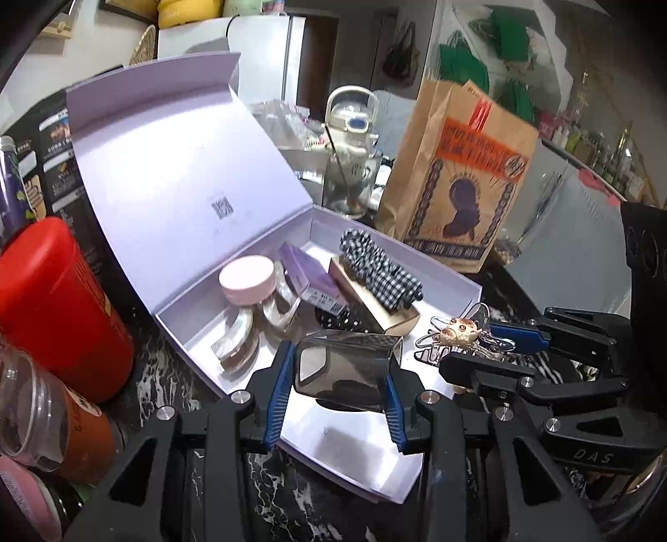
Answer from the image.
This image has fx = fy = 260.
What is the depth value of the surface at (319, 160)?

33.2cm

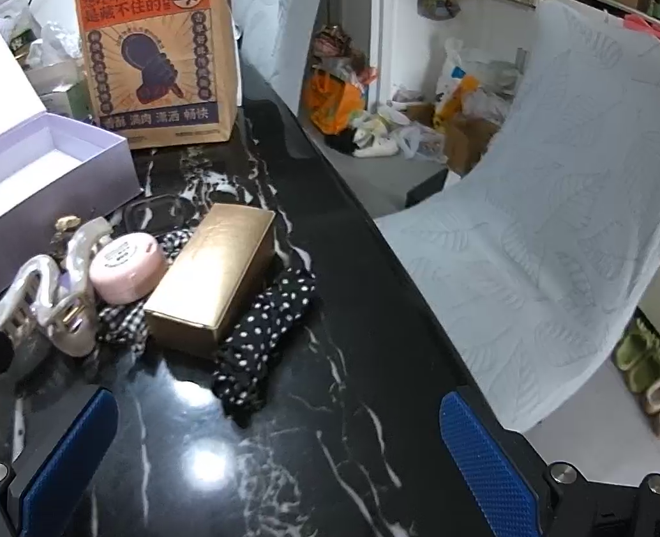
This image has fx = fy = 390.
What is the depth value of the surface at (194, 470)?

16.9cm

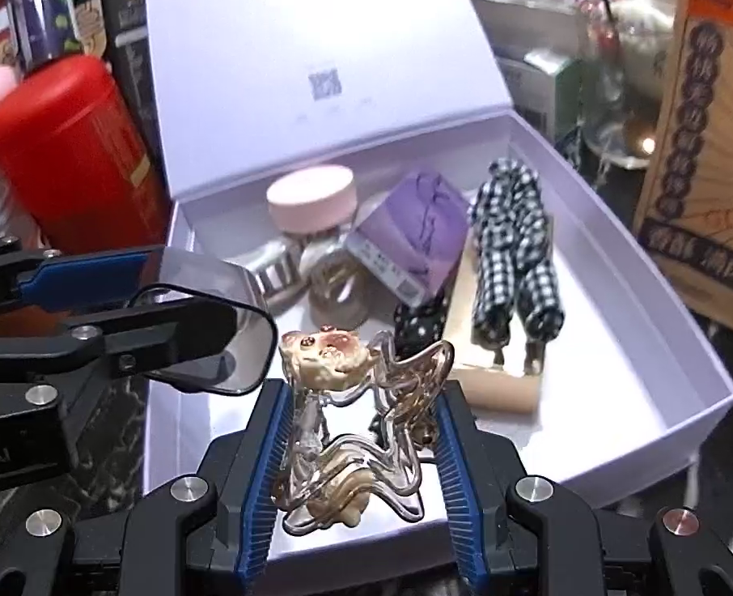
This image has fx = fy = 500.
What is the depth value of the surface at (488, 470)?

8.6cm

